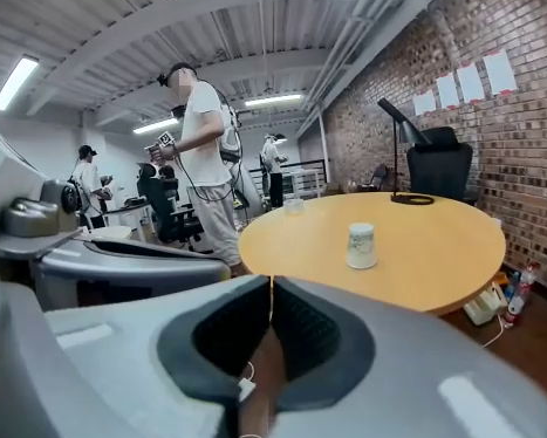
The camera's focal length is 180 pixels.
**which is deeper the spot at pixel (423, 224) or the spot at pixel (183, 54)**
spot at pixel (183, 54)

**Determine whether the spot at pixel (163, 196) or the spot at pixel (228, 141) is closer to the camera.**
spot at pixel (228, 141)

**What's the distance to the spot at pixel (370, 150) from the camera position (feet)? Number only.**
9.1

